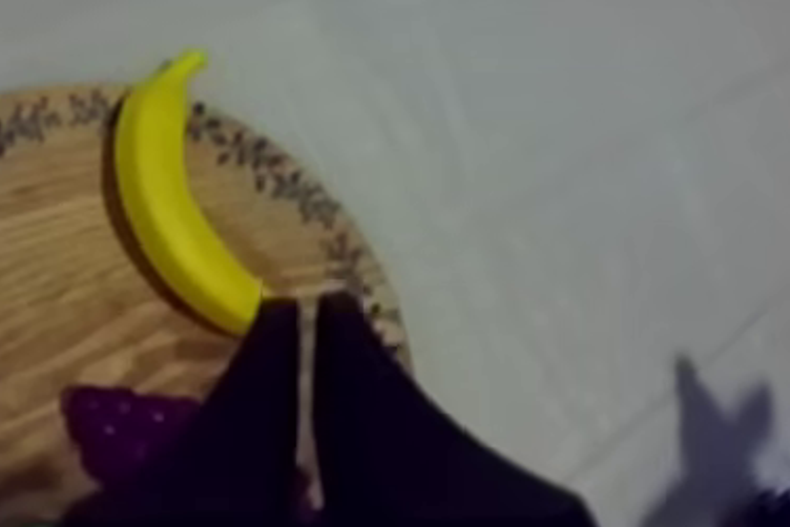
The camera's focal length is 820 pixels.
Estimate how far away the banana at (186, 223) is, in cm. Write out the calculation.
True span ≈ 12.7 cm
Opposite edges: (150, 78), (211, 322)
Apparent span = √((211 − 150)² + (322 − 78)²) = 252 px
Depth = focal length × true span ÷ apparent span = 820 × 12.7 ÷ 252 = 41.3 cm
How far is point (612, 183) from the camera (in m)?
0.531
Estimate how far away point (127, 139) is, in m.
0.396
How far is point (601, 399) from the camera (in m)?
0.468
